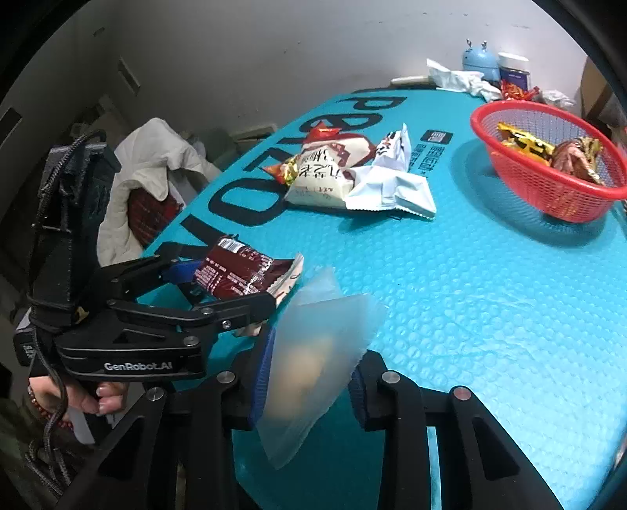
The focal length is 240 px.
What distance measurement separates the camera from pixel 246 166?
386 millimetres

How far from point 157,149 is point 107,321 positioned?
0.745 m

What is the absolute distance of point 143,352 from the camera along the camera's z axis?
79 mm

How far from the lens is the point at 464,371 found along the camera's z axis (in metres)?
0.104

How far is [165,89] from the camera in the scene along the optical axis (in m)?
1.050

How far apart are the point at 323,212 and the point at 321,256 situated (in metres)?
0.056

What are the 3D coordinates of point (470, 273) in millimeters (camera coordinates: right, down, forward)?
(108, 4, 135)

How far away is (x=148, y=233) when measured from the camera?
0.741 meters

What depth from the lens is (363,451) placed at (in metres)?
0.099

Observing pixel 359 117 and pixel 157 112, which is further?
pixel 157 112

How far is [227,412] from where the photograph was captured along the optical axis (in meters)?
0.063

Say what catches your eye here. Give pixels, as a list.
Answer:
- frosted clear snack bag [317,353]
- red basket [549,156]

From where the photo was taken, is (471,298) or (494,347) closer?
(494,347)

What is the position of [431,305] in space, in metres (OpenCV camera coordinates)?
(0.077, 0.024, 0.136)

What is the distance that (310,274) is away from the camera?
18.9 cm

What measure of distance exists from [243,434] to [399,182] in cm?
21.3

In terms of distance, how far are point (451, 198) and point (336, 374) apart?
0.179 meters

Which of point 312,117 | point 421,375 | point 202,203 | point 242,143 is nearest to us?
point 421,375
